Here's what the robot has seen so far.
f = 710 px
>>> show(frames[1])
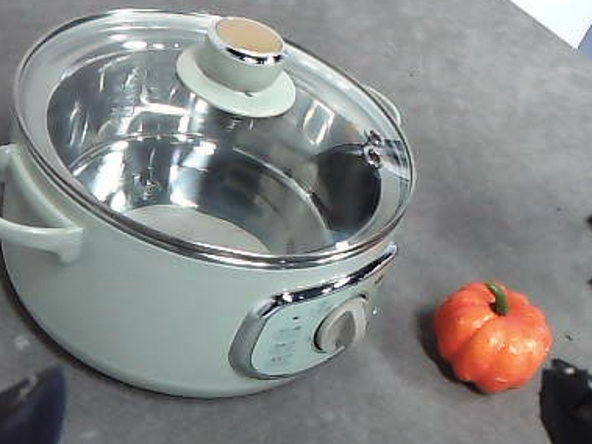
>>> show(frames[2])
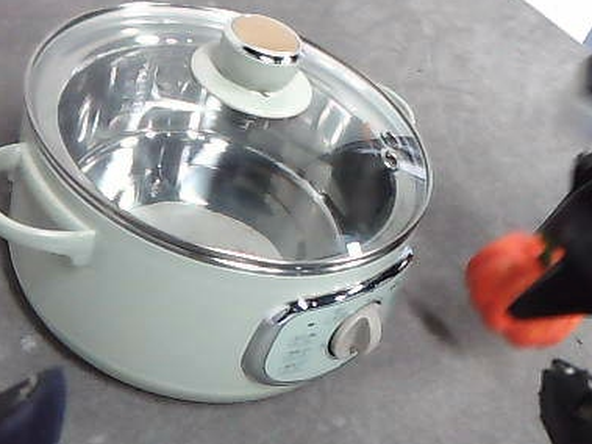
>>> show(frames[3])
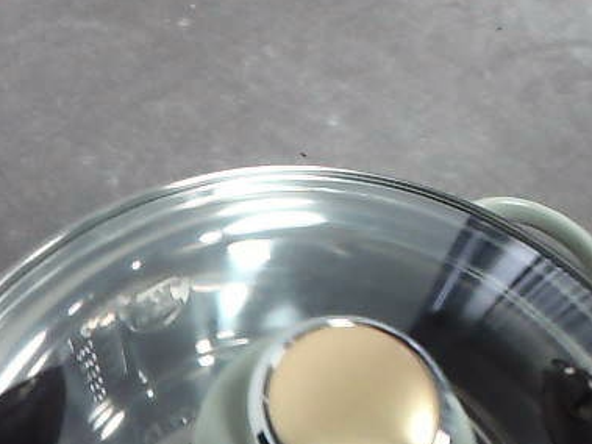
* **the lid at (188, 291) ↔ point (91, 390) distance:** 49 millimeters
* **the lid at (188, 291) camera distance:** 265 millimeters
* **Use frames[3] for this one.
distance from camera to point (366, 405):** 159 millimeters
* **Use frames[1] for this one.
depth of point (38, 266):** 394 millimeters
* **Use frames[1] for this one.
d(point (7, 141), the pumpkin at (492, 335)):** 404 millimeters
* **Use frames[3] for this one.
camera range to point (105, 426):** 259 millimeters
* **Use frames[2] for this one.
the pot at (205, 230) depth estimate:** 531 millimeters
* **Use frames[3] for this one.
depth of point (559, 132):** 506 millimeters
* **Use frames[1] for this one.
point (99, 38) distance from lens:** 468 millimeters
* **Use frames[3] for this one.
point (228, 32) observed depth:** 552 millimeters
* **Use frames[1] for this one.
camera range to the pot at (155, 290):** 362 millimeters
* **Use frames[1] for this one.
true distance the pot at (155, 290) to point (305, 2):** 647 millimeters
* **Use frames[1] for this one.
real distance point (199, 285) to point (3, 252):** 162 millimeters
